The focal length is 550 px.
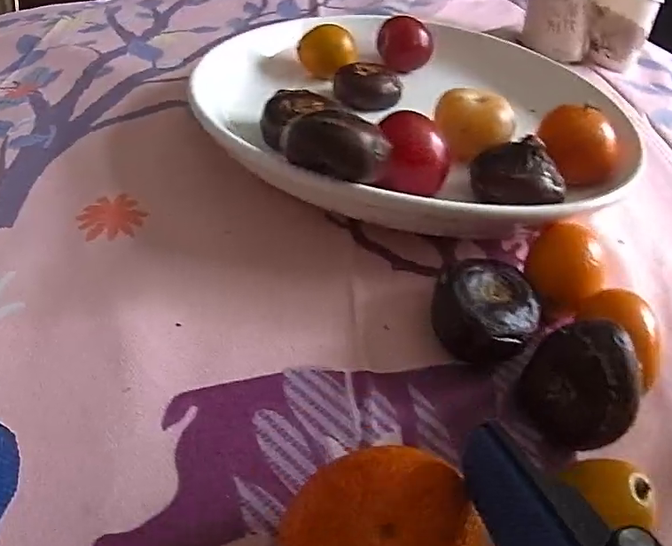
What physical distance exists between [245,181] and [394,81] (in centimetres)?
11.8

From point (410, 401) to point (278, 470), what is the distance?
1.95 inches

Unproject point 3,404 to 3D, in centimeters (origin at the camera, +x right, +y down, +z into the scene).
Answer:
(-11.0, 4.5, 15.5)

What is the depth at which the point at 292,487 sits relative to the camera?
0.15 meters

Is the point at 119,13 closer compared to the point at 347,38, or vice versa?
the point at 347,38

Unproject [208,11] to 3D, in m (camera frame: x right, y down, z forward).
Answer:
(-0.113, -0.250, 0.468)

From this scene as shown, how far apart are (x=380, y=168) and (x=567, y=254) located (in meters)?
0.08

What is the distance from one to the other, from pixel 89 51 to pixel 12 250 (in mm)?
258

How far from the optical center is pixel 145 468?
14.8 cm

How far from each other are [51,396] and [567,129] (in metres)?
0.26

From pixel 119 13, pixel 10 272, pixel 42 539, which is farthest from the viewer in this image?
pixel 119 13

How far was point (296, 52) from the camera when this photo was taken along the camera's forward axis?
351 mm

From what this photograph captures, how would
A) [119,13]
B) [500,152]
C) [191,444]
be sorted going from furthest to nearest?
[119,13] → [500,152] → [191,444]

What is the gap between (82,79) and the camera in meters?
0.35

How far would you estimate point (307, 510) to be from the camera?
110mm

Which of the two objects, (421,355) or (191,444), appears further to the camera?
(421,355)

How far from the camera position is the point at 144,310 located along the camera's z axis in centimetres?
19.4

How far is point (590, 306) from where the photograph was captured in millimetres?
178

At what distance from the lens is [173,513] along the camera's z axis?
13.9 cm

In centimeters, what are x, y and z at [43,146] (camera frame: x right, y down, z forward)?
(-16.7, -7.5, 27.8)

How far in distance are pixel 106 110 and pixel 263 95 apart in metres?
0.10

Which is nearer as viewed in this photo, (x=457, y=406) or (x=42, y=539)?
(x=42, y=539)

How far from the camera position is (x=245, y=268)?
215 mm
